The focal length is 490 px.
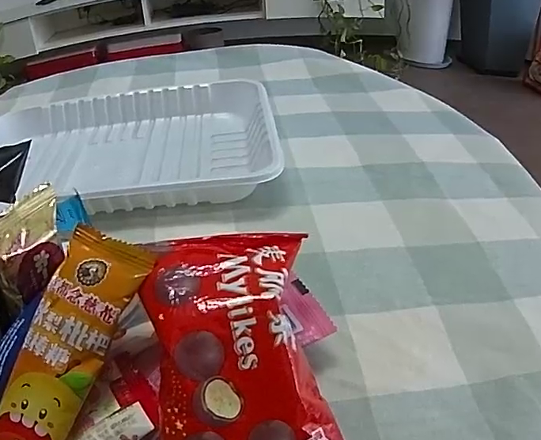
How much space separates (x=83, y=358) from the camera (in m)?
0.17

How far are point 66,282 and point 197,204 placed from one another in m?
0.17

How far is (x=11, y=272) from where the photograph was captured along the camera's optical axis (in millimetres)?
197

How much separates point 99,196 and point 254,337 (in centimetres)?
19.4

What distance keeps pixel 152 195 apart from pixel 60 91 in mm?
345

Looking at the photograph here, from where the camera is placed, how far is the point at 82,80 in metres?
0.60

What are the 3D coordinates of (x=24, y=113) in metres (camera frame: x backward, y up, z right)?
(-0.454, 0.121, -0.252)

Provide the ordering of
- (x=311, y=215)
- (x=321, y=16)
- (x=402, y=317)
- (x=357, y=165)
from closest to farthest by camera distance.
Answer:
1. (x=402, y=317)
2. (x=311, y=215)
3. (x=357, y=165)
4. (x=321, y=16)

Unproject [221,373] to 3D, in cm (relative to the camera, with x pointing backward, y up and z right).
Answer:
(-15.8, -5.2, -1.6)

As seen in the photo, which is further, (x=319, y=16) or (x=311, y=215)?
(x=319, y=16)

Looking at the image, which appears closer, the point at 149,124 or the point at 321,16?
the point at 149,124

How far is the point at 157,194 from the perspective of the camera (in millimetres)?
327

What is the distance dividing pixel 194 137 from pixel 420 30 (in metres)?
1.98

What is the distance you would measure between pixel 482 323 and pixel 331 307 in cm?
8.6

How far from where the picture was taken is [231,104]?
46.3 centimetres

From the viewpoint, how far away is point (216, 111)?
46.6cm

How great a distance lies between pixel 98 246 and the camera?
18.3 centimetres

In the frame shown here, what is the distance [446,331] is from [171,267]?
0.15m

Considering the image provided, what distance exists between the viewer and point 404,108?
488 millimetres

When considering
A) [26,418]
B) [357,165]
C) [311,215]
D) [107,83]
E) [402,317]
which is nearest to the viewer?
[26,418]

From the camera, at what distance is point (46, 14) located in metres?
1.80

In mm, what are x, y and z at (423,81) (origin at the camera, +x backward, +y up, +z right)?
(-2009, 624, 671)

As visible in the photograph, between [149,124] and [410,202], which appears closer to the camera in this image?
[410,202]
